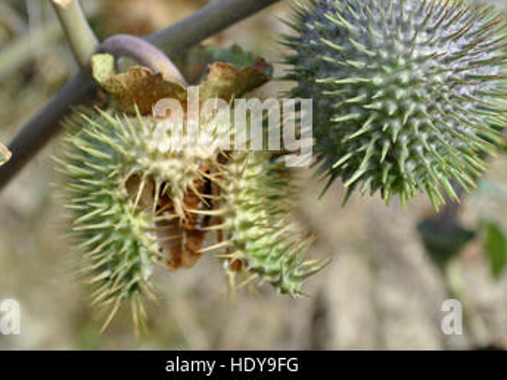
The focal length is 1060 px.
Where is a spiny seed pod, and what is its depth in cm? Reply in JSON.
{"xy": [173, 205], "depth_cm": 18.5}
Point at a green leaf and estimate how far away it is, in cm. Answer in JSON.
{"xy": [495, 248], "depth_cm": 29.0}
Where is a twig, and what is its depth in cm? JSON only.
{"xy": [71, 16], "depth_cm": 18.3}
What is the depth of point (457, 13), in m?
0.174
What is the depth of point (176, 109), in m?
0.180
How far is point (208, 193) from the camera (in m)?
0.186
